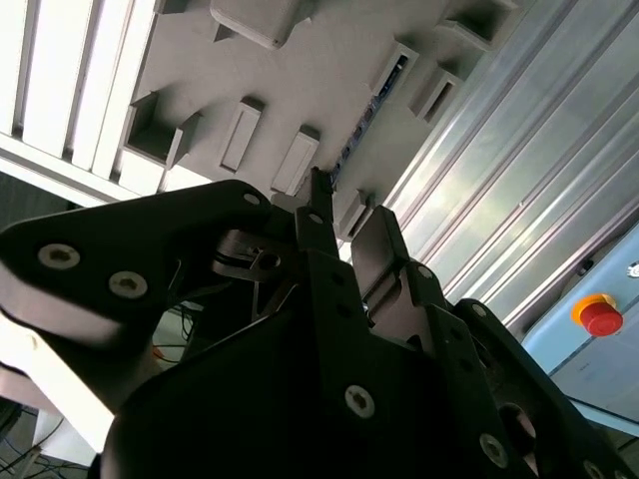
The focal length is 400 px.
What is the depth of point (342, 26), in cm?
26.3
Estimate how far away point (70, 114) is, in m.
0.307
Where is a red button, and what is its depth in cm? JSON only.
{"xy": [602, 319], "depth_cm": 32.8}
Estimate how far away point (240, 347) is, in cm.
7.3
